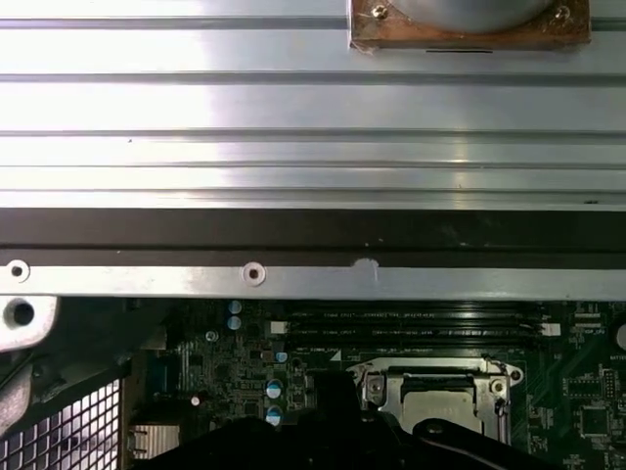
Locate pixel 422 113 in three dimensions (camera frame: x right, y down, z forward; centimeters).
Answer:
(7.4, -8.4, 25.8)

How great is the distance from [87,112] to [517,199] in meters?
0.294

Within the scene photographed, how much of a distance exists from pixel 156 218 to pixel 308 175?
0.184 meters

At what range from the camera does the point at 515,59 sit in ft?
0.851

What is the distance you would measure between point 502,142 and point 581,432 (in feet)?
0.593

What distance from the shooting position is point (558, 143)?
0.256 metres

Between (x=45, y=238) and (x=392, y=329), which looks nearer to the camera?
(x=45, y=238)

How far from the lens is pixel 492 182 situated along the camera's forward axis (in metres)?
0.255

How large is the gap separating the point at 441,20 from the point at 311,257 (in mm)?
233

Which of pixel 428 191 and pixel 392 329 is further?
pixel 428 191

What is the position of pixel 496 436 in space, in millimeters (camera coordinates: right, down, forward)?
(103, 110, 214)

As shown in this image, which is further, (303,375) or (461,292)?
(303,375)

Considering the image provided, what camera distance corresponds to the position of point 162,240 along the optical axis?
0.260 ft

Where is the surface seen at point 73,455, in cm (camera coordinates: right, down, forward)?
(-14.6, 13.3, 23.6)

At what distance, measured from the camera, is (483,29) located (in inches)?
9.80

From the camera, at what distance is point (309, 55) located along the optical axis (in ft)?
0.856

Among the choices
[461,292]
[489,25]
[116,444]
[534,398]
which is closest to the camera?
[461,292]

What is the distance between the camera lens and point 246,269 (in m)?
0.080

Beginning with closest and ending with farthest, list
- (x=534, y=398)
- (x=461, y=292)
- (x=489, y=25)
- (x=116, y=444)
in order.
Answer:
(x=461, y=292) → (x=116, y=444) → (x=534, y=398) → (x=489, y=25)

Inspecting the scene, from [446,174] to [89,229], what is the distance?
8.92 inches

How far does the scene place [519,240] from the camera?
7.8 cm

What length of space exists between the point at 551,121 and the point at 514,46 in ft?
0.183

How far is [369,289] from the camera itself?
79mm
